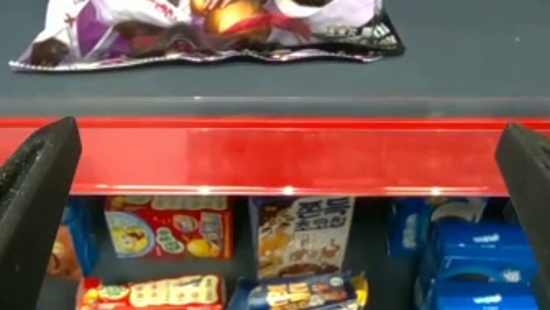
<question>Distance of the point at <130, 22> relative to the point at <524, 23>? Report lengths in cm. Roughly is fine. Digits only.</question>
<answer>23</answer>
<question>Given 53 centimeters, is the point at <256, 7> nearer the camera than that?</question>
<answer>Yes</answer>
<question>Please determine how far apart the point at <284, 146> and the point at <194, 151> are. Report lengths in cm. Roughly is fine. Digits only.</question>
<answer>4</answer>
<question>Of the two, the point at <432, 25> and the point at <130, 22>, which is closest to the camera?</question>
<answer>point at <130, 22></answer>
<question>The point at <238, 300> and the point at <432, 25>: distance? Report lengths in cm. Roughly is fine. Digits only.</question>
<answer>27</answer>
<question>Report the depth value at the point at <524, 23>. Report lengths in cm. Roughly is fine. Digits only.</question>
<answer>33</answer>
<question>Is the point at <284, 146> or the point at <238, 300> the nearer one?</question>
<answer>point at <284, 146></answer>
